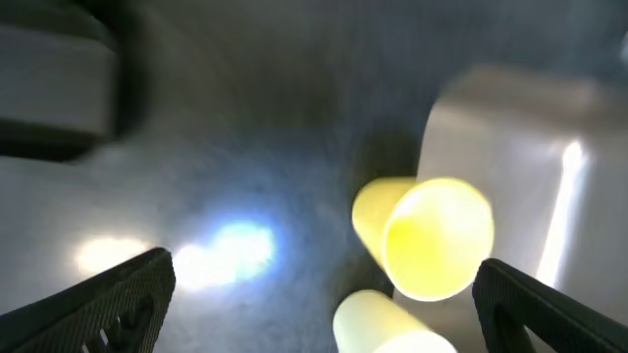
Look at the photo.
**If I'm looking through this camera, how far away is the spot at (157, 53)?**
218 mm

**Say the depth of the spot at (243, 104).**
236 mm

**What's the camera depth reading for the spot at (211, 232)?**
239 mm

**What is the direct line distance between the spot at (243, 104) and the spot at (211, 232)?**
99 mm

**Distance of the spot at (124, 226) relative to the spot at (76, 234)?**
30 mm

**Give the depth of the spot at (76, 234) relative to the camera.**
215 mm

